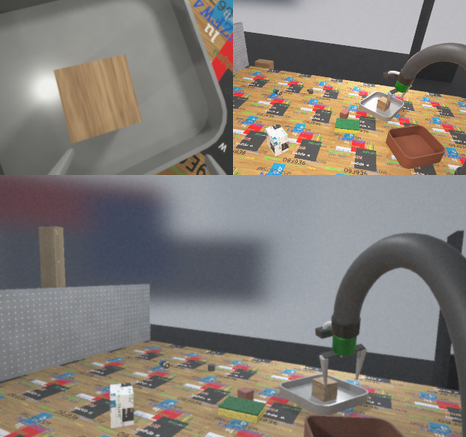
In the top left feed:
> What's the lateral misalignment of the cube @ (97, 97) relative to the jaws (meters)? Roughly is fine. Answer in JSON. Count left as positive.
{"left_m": 0.03}
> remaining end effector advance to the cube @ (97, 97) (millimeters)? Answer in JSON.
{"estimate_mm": 12}
